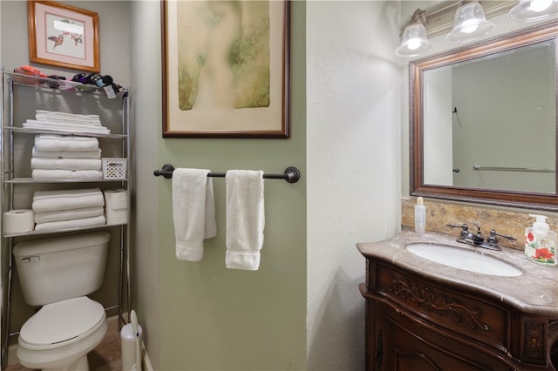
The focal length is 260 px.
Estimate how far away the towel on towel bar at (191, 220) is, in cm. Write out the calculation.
Endpoints: (190, 168), (196, 261)
Physical span ≈ 38.9 cm
Span in pixels = √((196 − 190)² + (261 − 168)²) = 93 px
Distance from the camera = focal length × physical span ÷ span in pixels = 260 × 38.9 ÷ 93 = 108.8 cm
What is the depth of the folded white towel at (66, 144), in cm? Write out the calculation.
Endpoints: (34, 143), (98, 143)
Physical span ≈ 38.3 cm
Span in pixels = 98 − 34 = 64 px
Distance from the camera = focal length × physical span ÷ span in pixels = 260 × 38.3 ÷ 64 = 155.6 cm
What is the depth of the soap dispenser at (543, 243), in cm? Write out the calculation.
Endpoints: (541, 215), (541, 264)
Physical span ≈ 17.1 cm
Span in pixels = 264 − 215 = 49 px
Distance from the camera = focal length × physical span ÷ span in pixels = 260 × 17.1 ÷ 49 = 90.7 cm
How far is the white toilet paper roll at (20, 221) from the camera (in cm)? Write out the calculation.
Endpoints: (3, 223), (34, 222)
Physical span ≈ 17.5 cm
Span in pixels = √((34 − 3)² + (223 − 222)²) = 31 px
Distance from the camera = focal length × physical span ÷ span in pixels = 260 × 17.5 ÷ 31 = 146.8 cm
